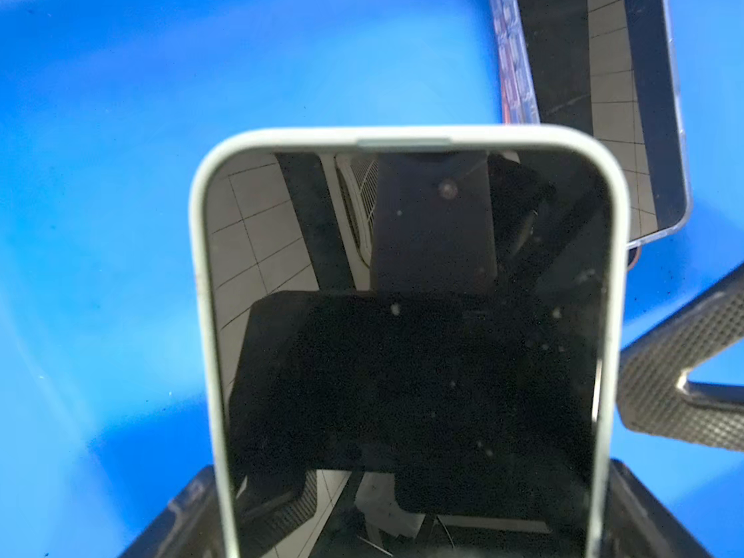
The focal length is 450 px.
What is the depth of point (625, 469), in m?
0.09
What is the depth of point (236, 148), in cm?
7.8
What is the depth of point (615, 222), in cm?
7.9
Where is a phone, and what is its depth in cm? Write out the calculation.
Pixel: (415, 339)
Edge pixels: (206, 374), (616, 374)
Size in the image = 616 - 206 = 410 px
True size ≈ 7.6 cm
Depth = focal length * true size / size in the image = 450 * 7.6 / 410 = 8.3 cm
